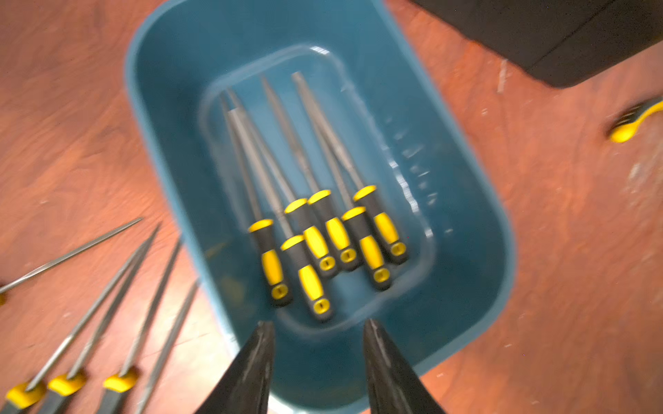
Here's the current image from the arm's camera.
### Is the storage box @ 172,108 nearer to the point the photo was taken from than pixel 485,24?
Yep.

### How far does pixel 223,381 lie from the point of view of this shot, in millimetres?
Approximately 63 mm.

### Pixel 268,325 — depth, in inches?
Approximately 3.5 in.

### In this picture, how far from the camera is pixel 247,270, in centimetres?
Approximately 17.1 cm.

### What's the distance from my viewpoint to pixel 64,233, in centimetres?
Approximately 17.9 cm.

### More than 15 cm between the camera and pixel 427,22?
Yep.

